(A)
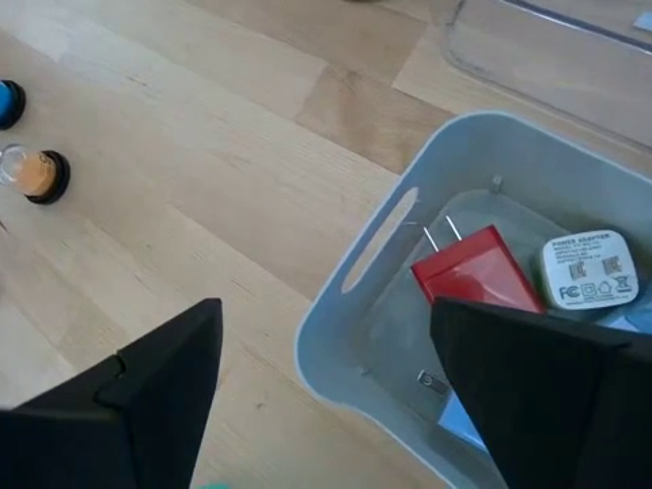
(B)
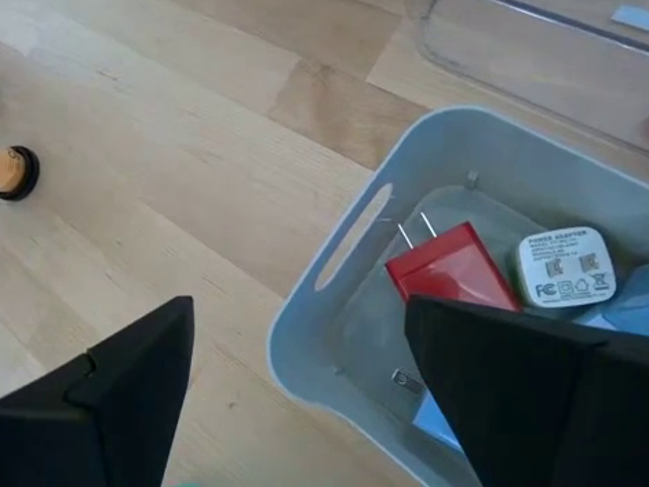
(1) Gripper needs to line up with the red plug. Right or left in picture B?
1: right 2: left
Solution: 1: right
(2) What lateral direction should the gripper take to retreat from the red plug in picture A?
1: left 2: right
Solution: 1: left
